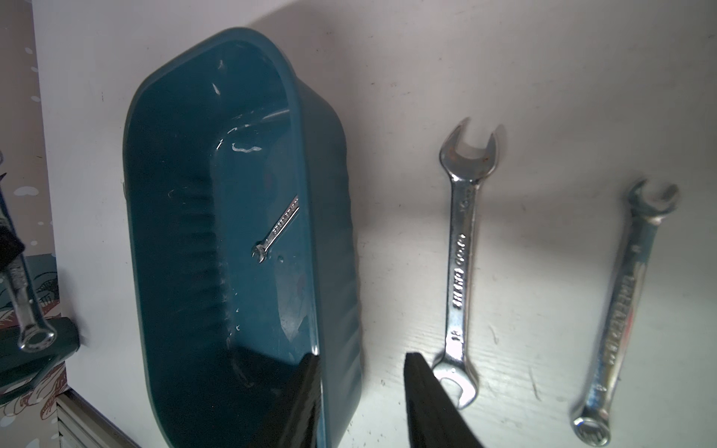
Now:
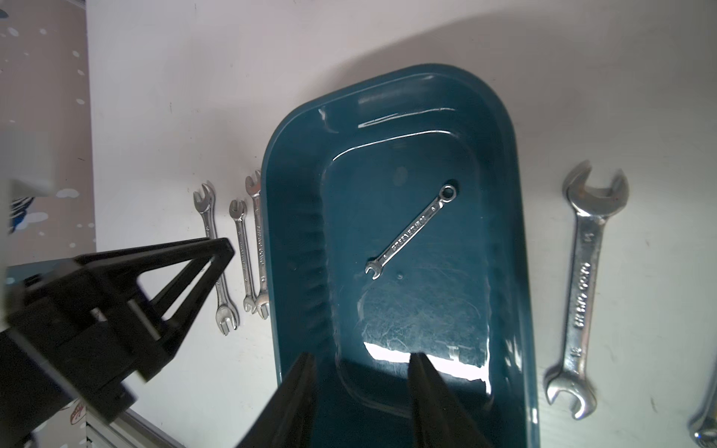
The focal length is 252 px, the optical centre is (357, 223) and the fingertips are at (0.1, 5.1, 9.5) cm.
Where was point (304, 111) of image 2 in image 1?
[147, 86]
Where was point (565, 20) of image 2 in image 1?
out of view
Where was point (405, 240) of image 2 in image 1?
[283, 224]
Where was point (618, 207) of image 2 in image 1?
[490, 168]
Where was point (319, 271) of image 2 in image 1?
[210, 254]
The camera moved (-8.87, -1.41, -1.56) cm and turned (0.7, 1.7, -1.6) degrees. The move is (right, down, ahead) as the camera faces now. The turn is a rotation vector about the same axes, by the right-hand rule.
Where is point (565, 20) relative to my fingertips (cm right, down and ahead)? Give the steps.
Same point in image 1: out of view, so can't triangulate
Estimated depth ≈ 15.8 cm
Right of the camera ≈ 13.1 cm
Down from the camera ≈ -11.9 cm
Offset = (right, down, depth) − fingertips = (13.1, -11.9, 15.8) − (0.1, 5.1, 9.5) = (13.0, -17.0, 6.3) cm
Between the fingers? no
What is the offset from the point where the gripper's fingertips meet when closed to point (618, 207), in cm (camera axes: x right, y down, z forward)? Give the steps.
Same point in image 1: (490, 168)
Lens distortion: small
Corrected for the turn = (490, 168) rotated by (-0.7, -1.7, 1.6) degrees = (482, 176)
Parallax in x = 482 − 618 = -136 px
Pixels from centre = 482 − 357 = 125 px
Depth = (focal length × move right − pixels from centre × move ahead) ÷ parallax = (252 × (-8.87) − 125 × (-1.56)) ÷ (-136) = (-2235.24 − (-195)) ÷ (-136) = -2040.24 ÷ (-136) = 15.0 cm
Right of the camera ≈ 15.7 cm
Down from the camera ≈ -0.9 cm
Offset = (right, down, depth) − fingertips = (15.7, -0.9, 15.0) − (0.1, 5.1, 9.5) = (15.6, -6.0, 5.5) cm
Between the fingers? no
